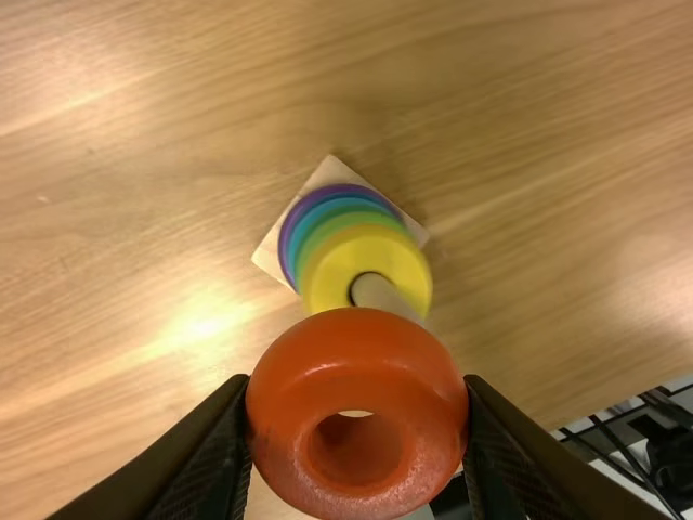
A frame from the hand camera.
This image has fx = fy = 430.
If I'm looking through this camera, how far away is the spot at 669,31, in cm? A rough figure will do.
~29 cm

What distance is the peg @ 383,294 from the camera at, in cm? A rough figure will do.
~13 cm

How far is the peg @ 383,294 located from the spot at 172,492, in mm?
~84 mm

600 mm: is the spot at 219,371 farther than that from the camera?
no

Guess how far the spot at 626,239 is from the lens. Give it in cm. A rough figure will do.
~31 cm

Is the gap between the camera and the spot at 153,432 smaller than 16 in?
yes

